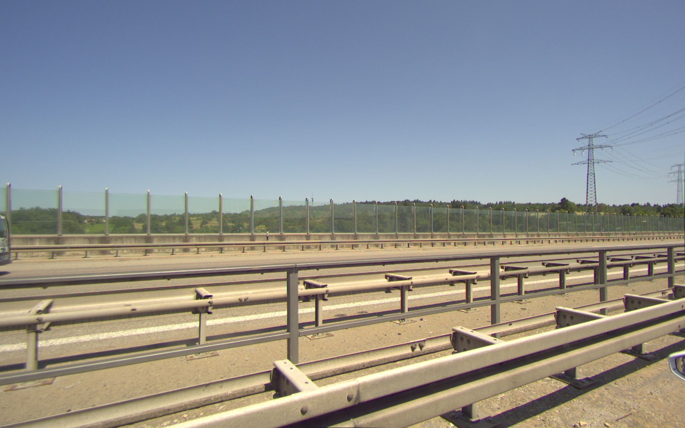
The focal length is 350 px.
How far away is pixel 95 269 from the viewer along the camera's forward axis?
493 inches

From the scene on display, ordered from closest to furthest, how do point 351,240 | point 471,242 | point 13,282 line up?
point 13,282 → point 351,240 → point 471,242

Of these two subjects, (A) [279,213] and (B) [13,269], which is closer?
(B) [13,269]

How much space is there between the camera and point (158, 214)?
2044 centimetres

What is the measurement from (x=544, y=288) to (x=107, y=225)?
2101 centimetres

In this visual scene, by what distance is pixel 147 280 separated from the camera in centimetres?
991

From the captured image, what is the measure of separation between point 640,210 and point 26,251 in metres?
69.5

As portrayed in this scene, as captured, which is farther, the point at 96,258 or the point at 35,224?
the point at 96,258

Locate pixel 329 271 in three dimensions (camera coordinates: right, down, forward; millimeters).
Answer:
(-493, 1700, 11268)

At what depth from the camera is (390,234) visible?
28926 mm

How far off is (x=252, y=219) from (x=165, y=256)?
608cm

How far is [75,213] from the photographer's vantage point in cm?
1867

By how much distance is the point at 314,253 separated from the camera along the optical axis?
2058cm

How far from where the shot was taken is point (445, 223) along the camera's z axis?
32.2 meters

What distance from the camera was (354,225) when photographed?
27.3 metres

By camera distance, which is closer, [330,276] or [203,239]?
[330,276]

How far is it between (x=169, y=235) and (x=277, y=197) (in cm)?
713

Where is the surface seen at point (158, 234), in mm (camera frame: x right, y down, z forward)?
(-10856, 989, 20387)

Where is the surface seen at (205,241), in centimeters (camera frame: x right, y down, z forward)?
(-820, 142, 2058)

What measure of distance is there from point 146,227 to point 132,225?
0.72 meters

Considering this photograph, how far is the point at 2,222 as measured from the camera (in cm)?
773

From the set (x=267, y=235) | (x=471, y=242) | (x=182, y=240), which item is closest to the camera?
(x=182, y=240)

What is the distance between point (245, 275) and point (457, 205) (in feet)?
88.2
